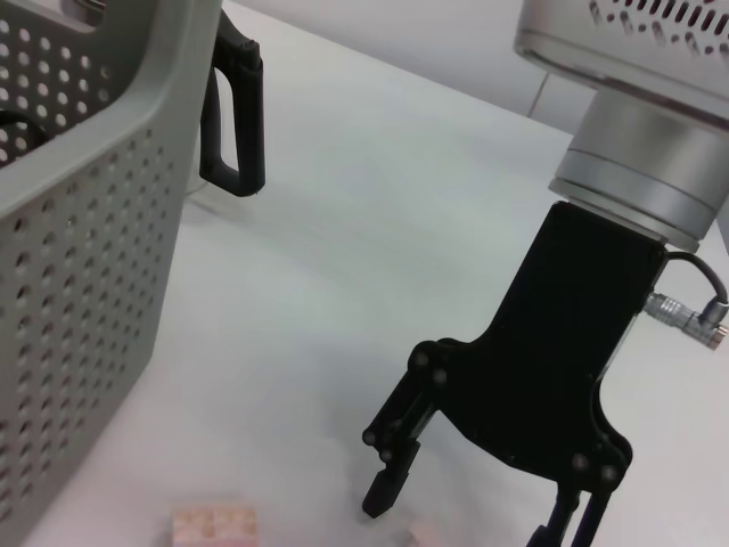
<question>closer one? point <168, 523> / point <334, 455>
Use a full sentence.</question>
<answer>When point <168, 523> and point <334, 455> are compared by distance to the camera, the closer is point <168, 523>.</answer>
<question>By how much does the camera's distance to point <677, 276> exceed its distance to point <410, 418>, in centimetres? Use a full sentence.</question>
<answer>The depth offset of point <677, 276> relative to point <410, 418> is 28.2 centimeters.</answer>
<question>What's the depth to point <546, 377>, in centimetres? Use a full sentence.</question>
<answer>Point <546, 377> lies at roughly 23.9 centimeters from the camera.</answer>
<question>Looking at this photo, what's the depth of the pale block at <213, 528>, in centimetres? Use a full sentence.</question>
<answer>Looking through the camera, the pale block at <213, 528> is about 26.1 centimeters away.</answer>
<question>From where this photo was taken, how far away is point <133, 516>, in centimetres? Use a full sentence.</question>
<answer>The z-distance from the camera to point <133, 516> is 26.8 centimeters.</answer>
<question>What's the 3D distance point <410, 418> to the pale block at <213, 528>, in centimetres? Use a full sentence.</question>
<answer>Point <410, 418> and the pale block at <213, 528> sit about 8.4 centimeters from each other.</answer>
